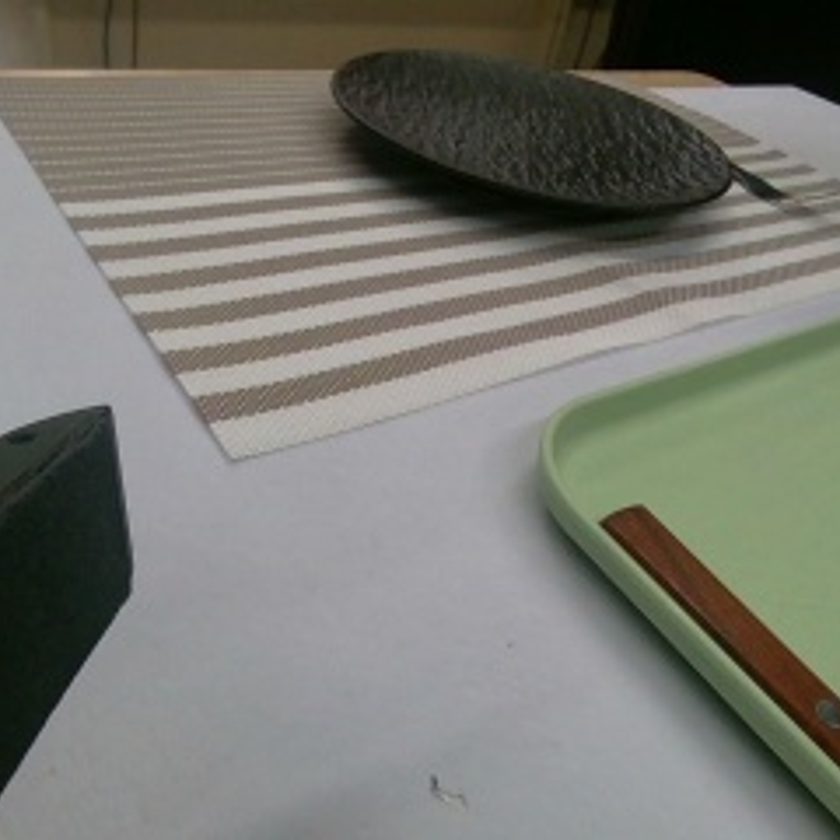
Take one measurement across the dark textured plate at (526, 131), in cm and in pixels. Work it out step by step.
Real span ≈ 20.4 cm
Edges: (335, 76), (730, 184)
Span in the image = √((730 - 335)² + (184 - 76)²) = 409 px
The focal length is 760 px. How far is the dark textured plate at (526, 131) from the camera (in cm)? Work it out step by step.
Distance = focal length × real span / span in the image = 760 × 20.4 / 409 = 37.9 cm
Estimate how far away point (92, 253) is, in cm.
25.7
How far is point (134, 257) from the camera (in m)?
0.261
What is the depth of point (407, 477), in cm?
20.2
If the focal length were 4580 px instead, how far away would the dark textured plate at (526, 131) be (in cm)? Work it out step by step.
Distance = focal length × real span / span in the image = 4580 × 20.4 / 409 = 228.4 cm
